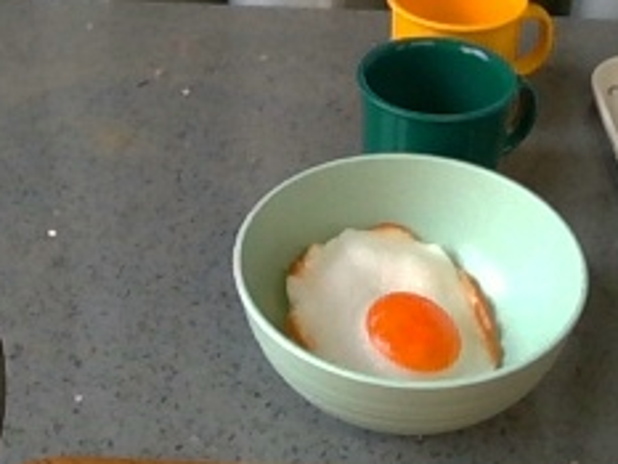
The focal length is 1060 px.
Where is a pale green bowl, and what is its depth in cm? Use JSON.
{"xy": [518, 247], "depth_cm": 43.1}
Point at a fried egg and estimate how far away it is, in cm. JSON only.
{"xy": [383, 303], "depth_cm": 41.5}
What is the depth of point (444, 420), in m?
0.358
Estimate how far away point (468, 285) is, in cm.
44.2
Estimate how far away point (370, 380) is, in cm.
33.9
